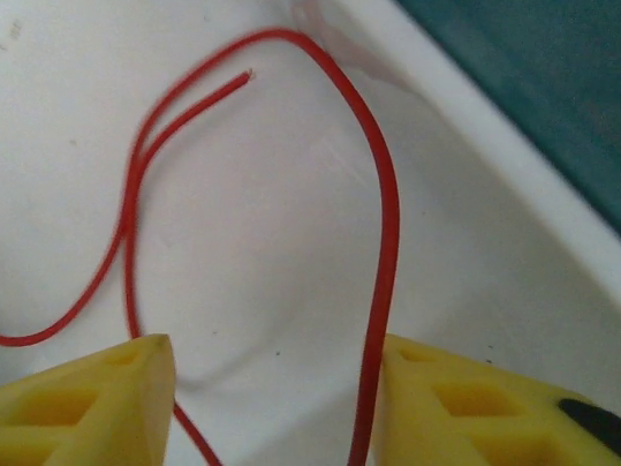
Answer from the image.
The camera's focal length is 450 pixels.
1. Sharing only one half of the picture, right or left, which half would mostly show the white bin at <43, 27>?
left
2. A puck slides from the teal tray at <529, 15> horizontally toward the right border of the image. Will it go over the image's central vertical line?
no
